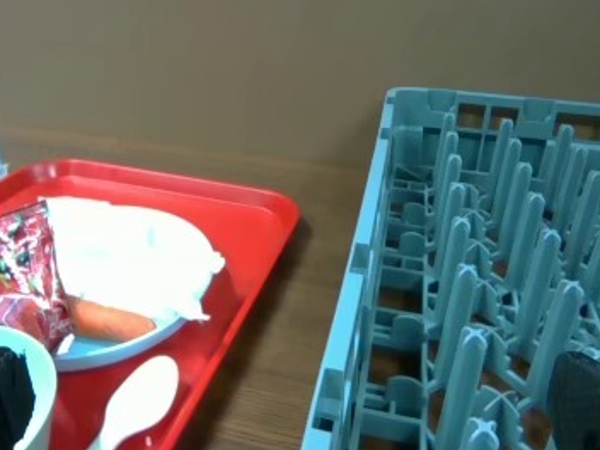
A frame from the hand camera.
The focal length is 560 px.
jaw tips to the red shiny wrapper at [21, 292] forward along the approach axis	21.5 centimetres
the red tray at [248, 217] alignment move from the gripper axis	left by 3.8 centimetres; down by 18.2 centimetres
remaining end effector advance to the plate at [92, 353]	18.1 centimetres
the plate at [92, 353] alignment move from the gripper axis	left by 11.6 centimetres; down by 16.2 centimetres
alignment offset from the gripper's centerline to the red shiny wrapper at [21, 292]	left by 17.0 centimetres; down by 14.3 centimetres
